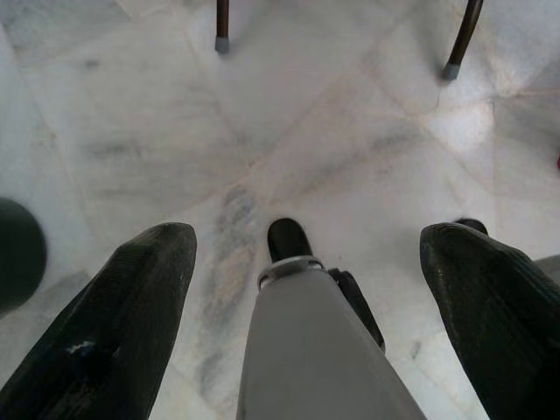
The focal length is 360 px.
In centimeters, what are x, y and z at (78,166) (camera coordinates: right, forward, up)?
(-38.7, 66.9, 9.0)

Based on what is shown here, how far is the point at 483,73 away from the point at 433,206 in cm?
25.3

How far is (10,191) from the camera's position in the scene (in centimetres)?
67.8

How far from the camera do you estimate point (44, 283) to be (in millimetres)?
674

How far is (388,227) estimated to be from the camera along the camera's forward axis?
636 millimetres

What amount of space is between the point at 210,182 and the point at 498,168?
1.693 feet

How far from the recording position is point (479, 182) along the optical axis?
2.071ft

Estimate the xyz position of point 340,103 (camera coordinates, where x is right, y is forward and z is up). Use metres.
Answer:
(0.103, 0.642, 0.200)

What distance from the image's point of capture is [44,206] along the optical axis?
674mm

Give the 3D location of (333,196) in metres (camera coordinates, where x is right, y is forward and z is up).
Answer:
(0.090, 0.641, 0.032)

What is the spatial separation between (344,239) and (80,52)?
1.980ft

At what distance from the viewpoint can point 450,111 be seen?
633mm

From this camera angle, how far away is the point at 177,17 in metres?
0.652

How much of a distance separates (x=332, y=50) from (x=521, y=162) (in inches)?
15.41

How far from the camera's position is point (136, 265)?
7.1 centimetres

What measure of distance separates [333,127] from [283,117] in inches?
3.61

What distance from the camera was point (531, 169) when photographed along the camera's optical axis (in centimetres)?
62.8

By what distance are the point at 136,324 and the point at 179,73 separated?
67.3cm
